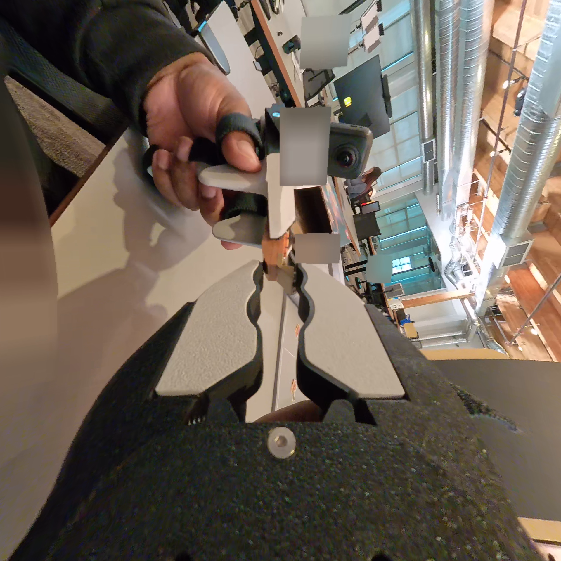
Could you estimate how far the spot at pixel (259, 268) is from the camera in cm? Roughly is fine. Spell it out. Twelve centimetres.
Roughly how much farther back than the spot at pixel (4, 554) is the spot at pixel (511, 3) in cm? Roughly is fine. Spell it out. Three hundred fourteen centimetres.
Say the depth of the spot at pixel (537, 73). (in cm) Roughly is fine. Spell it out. Two hundred twelve centimetres.
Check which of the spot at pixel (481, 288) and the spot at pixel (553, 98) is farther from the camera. The spot at pixel (481, 288).
